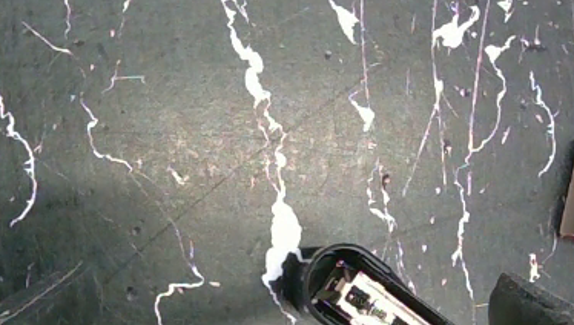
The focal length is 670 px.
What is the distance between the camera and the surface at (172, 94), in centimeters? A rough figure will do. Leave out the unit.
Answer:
22
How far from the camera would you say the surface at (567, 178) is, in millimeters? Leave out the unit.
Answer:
258
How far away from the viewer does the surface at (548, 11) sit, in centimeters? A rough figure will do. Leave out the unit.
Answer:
26
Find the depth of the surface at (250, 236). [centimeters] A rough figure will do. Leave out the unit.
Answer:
22
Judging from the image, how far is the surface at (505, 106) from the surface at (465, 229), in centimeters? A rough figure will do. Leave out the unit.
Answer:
5
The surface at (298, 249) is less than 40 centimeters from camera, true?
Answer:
Yep.
